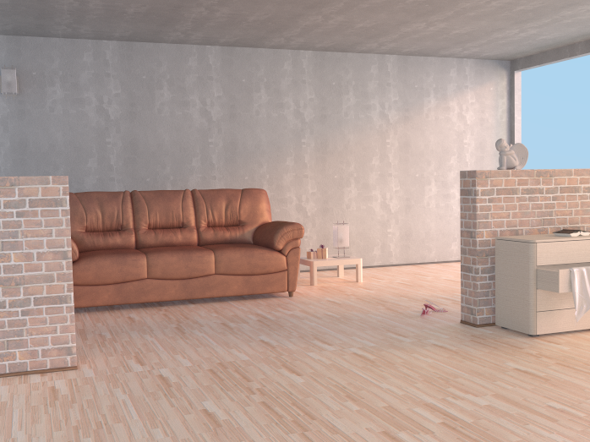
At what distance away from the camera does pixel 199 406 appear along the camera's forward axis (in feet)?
11.1

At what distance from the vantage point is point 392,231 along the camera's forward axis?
347 inches

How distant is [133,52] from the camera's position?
775cm

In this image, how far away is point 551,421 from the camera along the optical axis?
299 cm

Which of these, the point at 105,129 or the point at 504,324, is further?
the point at 105,129

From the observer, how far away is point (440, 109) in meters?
8.97

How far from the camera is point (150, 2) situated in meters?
6.12

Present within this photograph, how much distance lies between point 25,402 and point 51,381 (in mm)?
376

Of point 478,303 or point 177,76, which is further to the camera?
point 177,76

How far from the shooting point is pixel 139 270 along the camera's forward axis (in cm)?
611

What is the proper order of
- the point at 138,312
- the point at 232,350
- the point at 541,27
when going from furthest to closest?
the point at 541,27 → the point at 138,312 → the point at 232,350

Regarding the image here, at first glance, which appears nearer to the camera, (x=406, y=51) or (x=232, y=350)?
(x=232, y=350)

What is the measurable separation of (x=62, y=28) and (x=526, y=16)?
4253mm

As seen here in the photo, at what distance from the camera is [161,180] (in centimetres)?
790

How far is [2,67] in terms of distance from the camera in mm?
7197

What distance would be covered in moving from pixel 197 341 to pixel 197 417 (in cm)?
159

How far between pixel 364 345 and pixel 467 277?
3.28ft

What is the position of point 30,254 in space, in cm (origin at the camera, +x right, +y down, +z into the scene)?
(-140, 18, 404)

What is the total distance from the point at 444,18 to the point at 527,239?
9.63 ft

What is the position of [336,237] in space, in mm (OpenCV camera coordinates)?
(425, 172, 7568)

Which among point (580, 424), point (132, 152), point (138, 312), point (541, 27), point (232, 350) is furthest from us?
point (132, 152)

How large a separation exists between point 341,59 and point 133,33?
94.4 inches

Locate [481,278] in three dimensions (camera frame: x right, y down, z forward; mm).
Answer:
(1253, 386, 4982)
